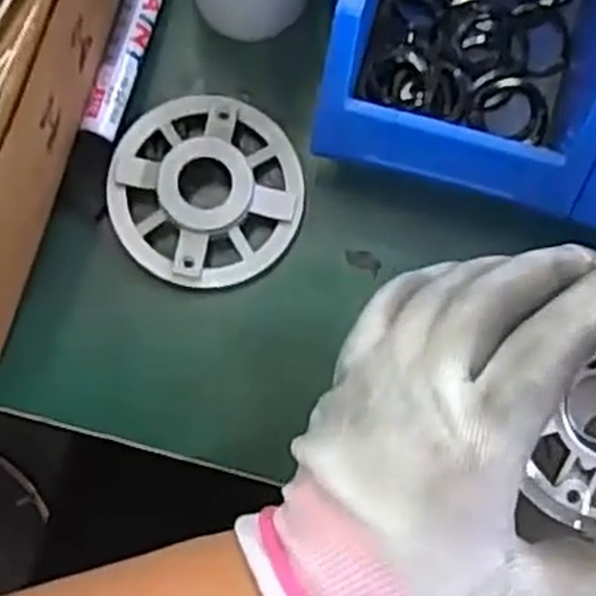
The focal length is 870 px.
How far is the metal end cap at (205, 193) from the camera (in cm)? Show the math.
Endpoints: (105, 193), (305, 193)
Physical span ≈ 8.2 cm
Span in pixels = 305 - 105 = 200 px
Depth = focal length · physical span / span in pixels = 870 · 8.2 / 200 = 35.7 cm
